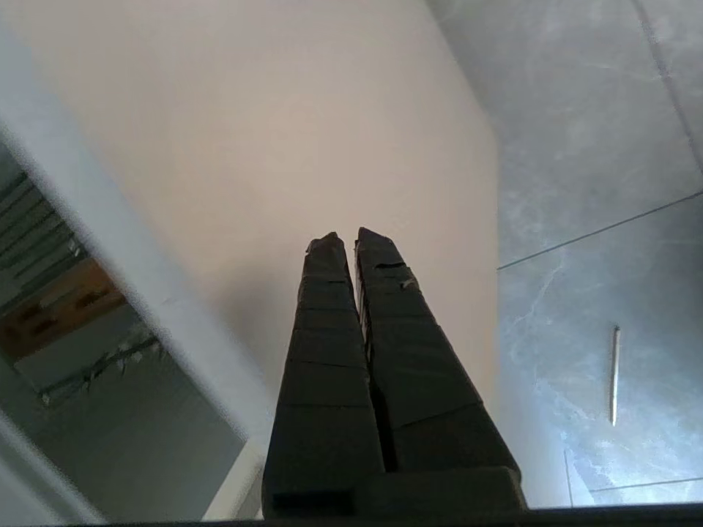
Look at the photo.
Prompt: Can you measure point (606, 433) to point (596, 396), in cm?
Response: 11 cm.

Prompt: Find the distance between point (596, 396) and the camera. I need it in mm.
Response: 1026 mm.

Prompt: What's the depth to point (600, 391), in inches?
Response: 40 in.

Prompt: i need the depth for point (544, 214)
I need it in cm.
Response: 86 cm.

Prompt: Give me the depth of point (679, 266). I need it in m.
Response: 0.86 m.

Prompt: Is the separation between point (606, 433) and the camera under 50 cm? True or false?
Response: False.

